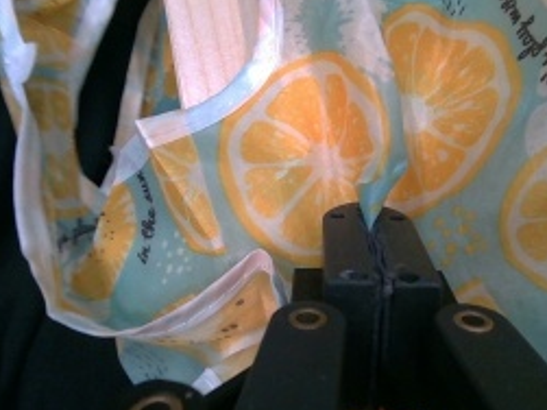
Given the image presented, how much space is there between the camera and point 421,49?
143mm

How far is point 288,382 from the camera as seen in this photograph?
0.190ft

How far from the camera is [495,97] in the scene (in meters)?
0.127

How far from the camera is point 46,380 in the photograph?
17.9 cm

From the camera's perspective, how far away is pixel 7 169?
7.41 inches

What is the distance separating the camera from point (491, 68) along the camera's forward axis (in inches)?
5.10

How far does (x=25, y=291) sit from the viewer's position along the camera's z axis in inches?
7.22
